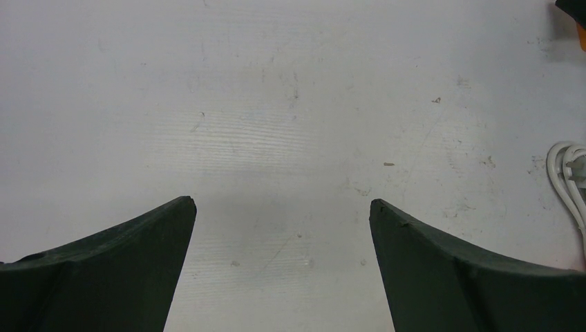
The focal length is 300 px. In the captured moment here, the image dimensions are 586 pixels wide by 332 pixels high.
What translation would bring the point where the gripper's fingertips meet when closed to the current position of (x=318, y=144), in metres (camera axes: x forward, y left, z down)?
(0.166, -0.034, -0.043)

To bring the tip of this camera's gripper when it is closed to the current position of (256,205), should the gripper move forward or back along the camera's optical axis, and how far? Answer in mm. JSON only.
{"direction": "forward", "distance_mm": 157}

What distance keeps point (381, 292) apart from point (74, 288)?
31.7 cm

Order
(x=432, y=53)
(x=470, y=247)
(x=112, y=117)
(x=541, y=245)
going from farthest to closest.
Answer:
(x=541, y=245)
(x=432, y=53)
(x=112, y=117)
(x=470, y=247)

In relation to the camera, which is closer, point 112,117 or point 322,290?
point 112,117

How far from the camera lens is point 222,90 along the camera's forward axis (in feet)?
0.985

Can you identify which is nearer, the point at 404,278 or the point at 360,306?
the point at 404,278

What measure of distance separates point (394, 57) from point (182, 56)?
0.223 meters

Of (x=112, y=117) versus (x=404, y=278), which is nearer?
(x=404, y=278)

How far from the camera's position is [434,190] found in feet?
1.099

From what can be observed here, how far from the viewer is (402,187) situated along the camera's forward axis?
32.9cm

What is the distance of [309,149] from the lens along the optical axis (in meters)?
0.314

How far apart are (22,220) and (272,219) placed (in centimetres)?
23.3

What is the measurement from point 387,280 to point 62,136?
309 mm

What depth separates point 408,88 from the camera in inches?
12.97

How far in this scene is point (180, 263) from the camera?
0.132 m

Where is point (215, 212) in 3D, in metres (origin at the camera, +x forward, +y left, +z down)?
(0.300, 0.076, 0.043)

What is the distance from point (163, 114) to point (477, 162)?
0.347 metres

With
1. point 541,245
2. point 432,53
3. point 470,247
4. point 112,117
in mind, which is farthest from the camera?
point 541,245

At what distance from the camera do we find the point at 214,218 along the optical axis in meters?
0.300

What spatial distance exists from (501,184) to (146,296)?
1.266 ft

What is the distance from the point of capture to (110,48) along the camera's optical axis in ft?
0.933

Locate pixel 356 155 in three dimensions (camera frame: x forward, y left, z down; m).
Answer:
(0.321, -0.070, -0.016)

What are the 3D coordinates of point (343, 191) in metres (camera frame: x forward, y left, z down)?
(0.320, -0.055, 0.023)

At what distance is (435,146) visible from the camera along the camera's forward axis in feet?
1.098

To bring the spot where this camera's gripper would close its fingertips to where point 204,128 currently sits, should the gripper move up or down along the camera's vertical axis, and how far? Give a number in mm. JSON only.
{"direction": "up", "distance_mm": 58}

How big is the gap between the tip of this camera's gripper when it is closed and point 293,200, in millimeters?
163
